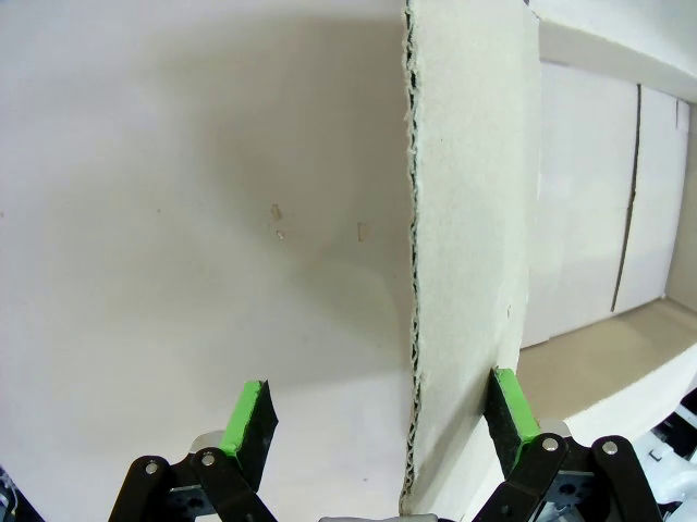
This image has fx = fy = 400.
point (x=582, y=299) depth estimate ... 13.2 in.
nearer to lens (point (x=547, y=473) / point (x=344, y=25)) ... Point (x=547, y=473).
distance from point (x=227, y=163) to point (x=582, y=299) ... 13.0 in.
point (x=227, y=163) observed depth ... 8.6 in.
